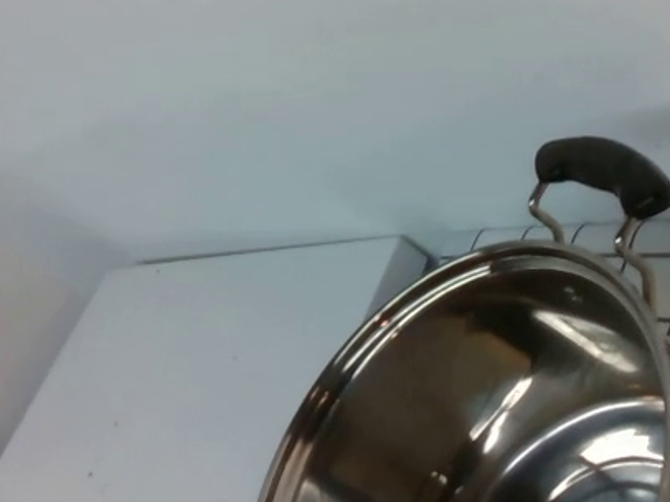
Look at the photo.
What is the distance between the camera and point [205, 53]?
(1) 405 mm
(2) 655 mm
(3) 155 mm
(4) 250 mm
2
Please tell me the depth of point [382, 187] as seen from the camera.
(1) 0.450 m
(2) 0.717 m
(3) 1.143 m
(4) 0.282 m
2
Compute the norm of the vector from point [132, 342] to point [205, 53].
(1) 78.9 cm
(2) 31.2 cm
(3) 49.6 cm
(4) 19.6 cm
3
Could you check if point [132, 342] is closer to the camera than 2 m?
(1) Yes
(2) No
1
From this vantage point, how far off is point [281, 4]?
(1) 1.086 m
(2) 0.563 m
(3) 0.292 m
2
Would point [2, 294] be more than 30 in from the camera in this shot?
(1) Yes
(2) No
1
